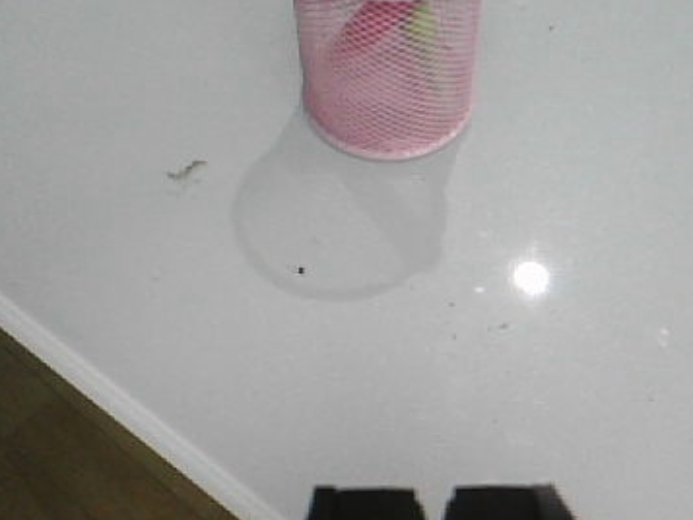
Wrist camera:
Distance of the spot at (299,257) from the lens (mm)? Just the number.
414
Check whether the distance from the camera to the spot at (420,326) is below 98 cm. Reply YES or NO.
YES
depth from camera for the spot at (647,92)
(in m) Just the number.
0.459
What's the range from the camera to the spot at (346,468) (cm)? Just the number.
36.0
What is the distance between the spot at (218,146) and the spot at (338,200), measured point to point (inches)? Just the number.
2.5
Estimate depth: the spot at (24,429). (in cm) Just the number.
124.9
